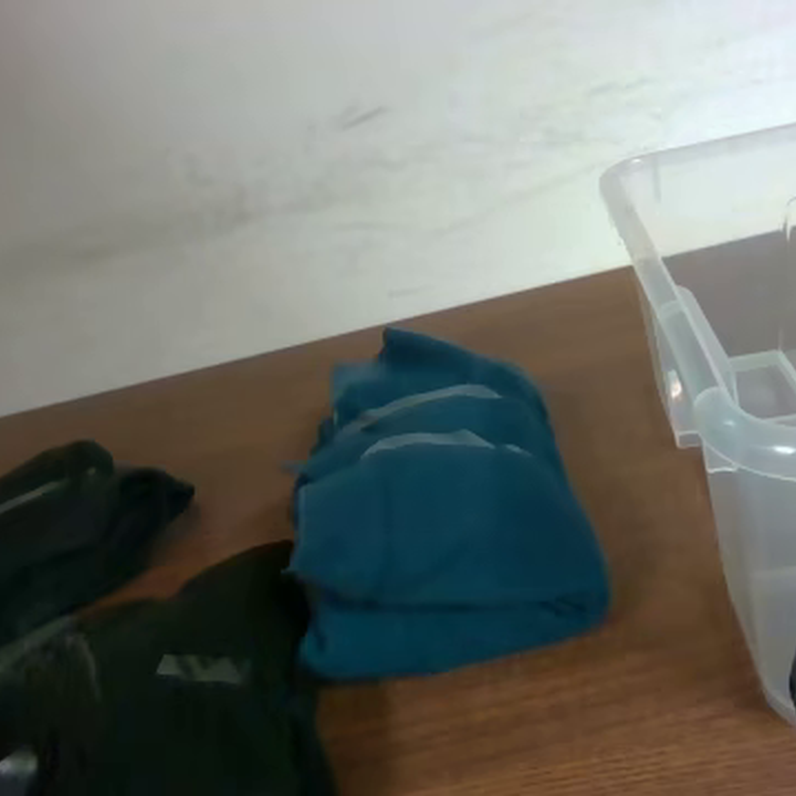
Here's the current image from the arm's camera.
1. Is the width of the blue cloth seen at (445, 560) too great for fingers that open to 300 mm? Write 1 for yes and 0 for no.
0
2. Which way, left or right, should the blue cloth seen at (445, 560) be dragged across the image to reach the garment seen at (43, 538)?
left
